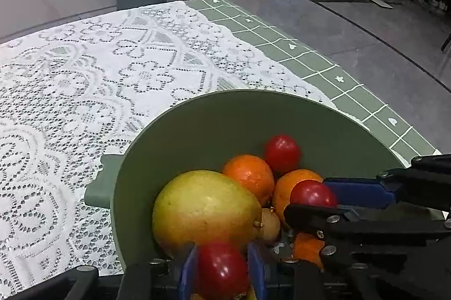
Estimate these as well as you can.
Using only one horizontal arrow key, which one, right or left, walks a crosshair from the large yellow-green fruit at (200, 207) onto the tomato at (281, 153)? Right.
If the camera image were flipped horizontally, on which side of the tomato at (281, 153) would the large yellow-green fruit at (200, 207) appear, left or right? Right.
